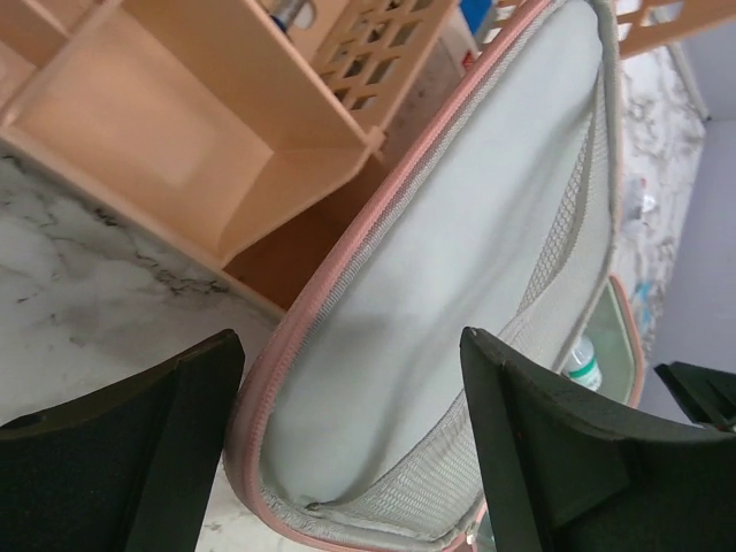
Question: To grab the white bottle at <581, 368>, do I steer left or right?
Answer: right

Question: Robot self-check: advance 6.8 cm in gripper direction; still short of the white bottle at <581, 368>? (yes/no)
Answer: yes

